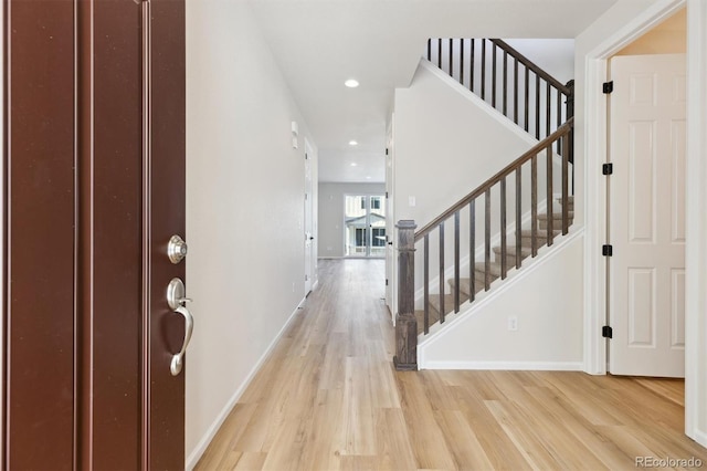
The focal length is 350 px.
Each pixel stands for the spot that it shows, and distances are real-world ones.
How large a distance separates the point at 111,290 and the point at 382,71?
3.22 metres

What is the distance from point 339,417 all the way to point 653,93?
305 centimetres

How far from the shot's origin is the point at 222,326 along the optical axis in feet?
6.17

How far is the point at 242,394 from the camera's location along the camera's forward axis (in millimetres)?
2215

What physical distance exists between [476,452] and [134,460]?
1512 mm

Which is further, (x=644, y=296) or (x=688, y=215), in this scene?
(x=644, y=296)

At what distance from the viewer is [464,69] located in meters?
4.47

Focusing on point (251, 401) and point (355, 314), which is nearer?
point (251, 401)

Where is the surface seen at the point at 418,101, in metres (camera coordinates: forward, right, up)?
(3.73, 0.70, 1.44)

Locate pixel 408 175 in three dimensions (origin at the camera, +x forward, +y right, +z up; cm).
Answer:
(373, 59, 65)

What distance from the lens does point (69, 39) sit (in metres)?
0.57

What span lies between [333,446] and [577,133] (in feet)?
9.27

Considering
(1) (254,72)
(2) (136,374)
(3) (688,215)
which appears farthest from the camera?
(1) (254,72)

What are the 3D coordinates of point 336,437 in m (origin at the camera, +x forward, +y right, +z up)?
(1.78, -0.09, -1.03)

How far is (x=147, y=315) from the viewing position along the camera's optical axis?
77 centimetres

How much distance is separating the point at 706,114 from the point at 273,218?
283 cm

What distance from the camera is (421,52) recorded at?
297cm

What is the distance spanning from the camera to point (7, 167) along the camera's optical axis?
491 mm

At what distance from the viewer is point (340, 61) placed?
3127 mm

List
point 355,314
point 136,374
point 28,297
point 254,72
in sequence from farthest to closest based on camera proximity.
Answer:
point 355,314 > point 254,72 > point 136,374 > point 28,297

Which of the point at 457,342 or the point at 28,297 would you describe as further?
the point at 457,342

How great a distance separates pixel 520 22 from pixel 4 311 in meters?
3.16

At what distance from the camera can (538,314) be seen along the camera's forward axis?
8.79ft
